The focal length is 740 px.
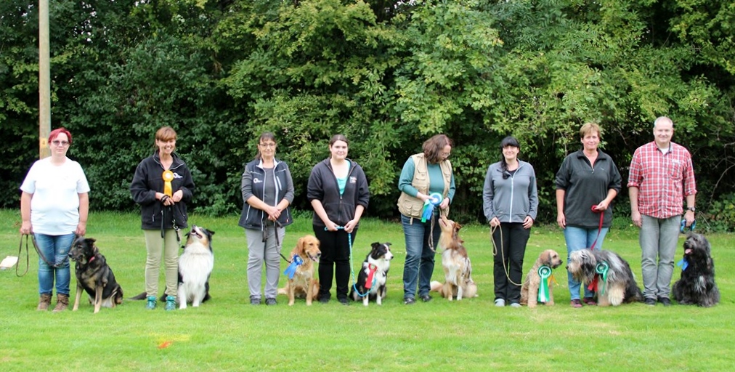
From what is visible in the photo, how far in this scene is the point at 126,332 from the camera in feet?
19.2

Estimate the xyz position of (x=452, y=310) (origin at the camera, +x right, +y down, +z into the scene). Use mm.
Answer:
(809, 1191, 7031)

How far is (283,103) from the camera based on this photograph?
15.9 m

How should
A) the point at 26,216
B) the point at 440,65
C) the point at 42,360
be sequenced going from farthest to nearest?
the point at 440,65 → the point at 26,216 → the point at 42,360

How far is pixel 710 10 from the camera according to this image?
1541 cm

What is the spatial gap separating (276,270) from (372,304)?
1019 mm

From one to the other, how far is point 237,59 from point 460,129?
5.62 m

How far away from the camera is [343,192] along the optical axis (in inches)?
283

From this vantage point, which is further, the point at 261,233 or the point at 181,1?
the point at 181,1

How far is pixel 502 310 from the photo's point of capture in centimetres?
703

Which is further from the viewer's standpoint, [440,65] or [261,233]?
[440,65]

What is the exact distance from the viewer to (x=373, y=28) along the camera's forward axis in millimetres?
15594

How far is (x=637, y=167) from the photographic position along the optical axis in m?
7.32

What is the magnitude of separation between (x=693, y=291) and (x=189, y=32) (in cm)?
1385

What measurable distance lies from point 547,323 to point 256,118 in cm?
1117

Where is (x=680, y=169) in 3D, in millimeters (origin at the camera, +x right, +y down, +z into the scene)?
(3052, -160, 7180)

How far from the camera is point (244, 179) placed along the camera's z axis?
7078 mm

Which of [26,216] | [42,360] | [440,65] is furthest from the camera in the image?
[440,65]

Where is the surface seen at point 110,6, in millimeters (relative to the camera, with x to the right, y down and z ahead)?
(-6332, -4433, 18141)

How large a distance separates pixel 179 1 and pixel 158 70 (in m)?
1.65

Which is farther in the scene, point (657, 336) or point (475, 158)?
point (475, 158)

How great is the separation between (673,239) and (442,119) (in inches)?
304

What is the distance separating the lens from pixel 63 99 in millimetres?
18531
